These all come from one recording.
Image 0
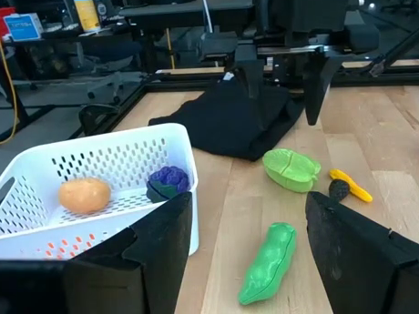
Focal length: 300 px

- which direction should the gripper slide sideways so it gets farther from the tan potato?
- right
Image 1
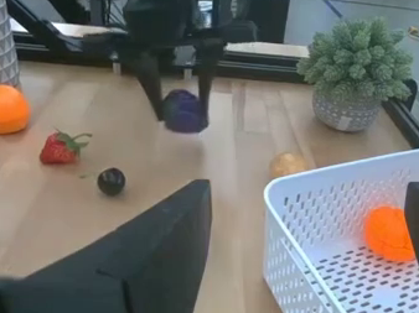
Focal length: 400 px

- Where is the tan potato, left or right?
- right
